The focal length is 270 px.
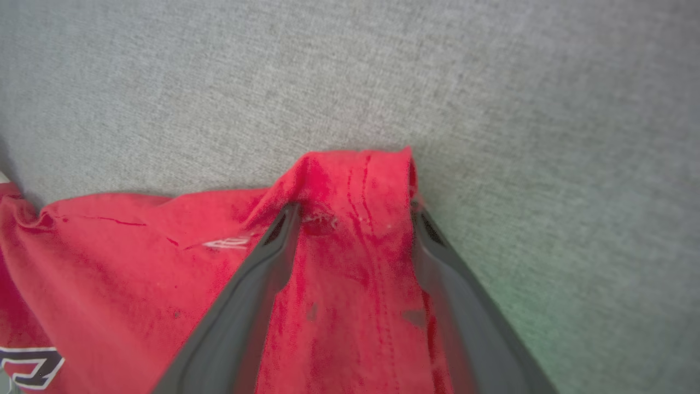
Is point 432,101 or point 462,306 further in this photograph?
point 432,101

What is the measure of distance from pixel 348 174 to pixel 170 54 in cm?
10.1

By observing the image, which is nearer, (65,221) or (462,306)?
(462,306)

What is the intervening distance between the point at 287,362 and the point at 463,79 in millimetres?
125

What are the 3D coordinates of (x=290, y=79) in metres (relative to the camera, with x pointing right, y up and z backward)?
(-0.022, 0.044, -0.102)

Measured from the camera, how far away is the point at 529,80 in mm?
81

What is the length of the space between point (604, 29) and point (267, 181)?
0.398 ft

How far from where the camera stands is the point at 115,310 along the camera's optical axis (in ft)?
0.430

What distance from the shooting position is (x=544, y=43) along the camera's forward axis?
3.12 inches

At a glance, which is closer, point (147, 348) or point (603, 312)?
point (603, 312)

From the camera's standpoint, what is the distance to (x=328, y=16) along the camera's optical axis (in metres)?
0.097

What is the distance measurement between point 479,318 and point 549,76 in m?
0.074

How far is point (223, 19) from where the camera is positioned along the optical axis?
0.358ft

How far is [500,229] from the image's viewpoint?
8.5cm

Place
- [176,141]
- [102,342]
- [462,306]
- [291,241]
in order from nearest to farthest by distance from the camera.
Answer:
[462,306] < [291,241] < [176,141] < [102,342]

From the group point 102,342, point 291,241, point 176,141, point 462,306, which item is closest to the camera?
point 462,306

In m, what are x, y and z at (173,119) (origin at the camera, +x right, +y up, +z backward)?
(-0.079, 0.033, -0.119)

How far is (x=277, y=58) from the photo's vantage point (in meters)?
0.103

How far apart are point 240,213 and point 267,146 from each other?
2.9 cm

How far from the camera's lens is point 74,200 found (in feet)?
0.463

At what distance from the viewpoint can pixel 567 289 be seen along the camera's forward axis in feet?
0.265

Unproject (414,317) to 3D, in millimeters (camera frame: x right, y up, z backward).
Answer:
(23, -44, -93)

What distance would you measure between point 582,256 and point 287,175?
0.325 ft
